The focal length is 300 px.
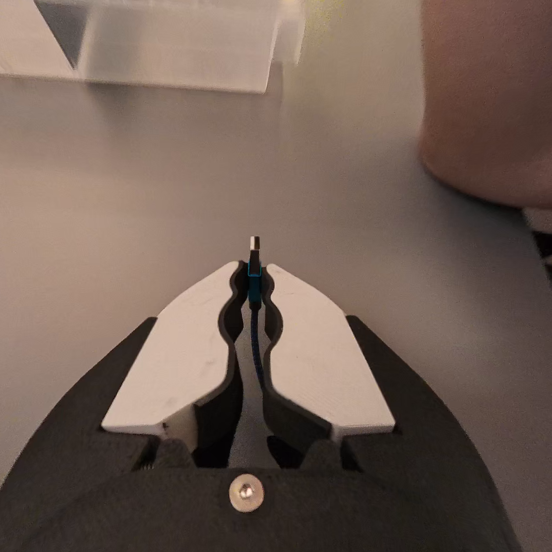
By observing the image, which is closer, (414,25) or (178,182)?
(178,182)

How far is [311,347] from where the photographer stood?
8.4cm

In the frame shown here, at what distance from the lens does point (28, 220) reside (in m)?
0.171

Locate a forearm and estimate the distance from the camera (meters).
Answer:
(514, 87), 0.145 meters

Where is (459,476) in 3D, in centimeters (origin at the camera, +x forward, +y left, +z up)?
(5.7, -3.4, -3.8)

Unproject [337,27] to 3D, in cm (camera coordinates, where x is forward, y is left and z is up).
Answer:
(25.2, -4.7, 20.0)

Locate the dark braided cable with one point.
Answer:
(256, 346)

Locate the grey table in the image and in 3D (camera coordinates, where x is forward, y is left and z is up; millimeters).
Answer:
(94, 201), at (180, 115, 46)

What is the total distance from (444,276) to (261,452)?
14.7 cm

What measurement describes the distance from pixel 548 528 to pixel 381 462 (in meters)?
0.167

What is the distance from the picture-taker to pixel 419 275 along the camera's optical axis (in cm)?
18.8

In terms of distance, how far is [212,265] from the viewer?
0.576 ft

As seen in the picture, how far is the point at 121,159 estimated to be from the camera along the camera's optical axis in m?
0.192

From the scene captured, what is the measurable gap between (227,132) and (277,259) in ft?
0.326

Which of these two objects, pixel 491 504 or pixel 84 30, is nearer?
pixel 491 504

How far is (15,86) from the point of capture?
20.1cm

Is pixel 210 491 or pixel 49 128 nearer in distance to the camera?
pixel 210 491

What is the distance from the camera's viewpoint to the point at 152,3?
0.163 m

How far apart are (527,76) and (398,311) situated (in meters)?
0.120

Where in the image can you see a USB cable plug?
(254, 280)

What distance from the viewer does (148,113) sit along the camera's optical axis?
0.206 metres

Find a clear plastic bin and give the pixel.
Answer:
(132, 29)
